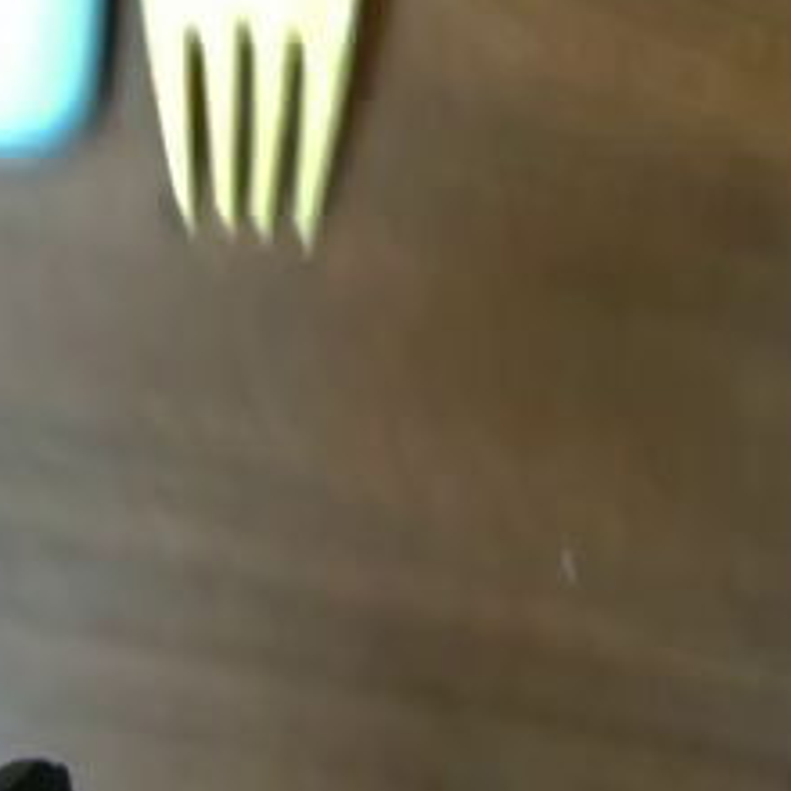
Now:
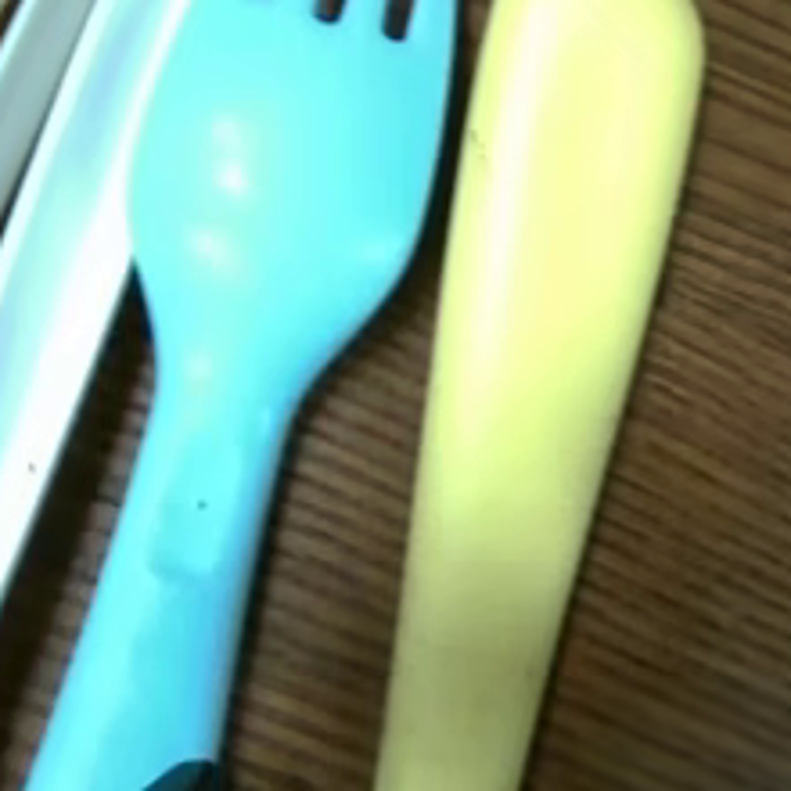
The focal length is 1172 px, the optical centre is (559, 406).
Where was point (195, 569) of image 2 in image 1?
out of view
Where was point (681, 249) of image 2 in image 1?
out of view
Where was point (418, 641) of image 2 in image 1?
out of view
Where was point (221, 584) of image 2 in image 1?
out of view
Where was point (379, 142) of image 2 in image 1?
out of view
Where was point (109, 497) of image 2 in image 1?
out of view
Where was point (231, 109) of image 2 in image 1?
out of view
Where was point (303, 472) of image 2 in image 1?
out of view
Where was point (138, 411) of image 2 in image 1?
out of view
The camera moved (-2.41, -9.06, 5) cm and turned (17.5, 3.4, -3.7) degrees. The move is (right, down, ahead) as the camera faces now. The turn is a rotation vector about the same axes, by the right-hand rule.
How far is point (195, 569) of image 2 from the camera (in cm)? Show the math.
Match in image 1: out of view, so can't triangulate
Depth by eye ~ 10.1 cm
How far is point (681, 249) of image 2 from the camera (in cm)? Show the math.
Match in image 1: out of view, so can't triangulate
Depth by eye ~ 12.1 cm
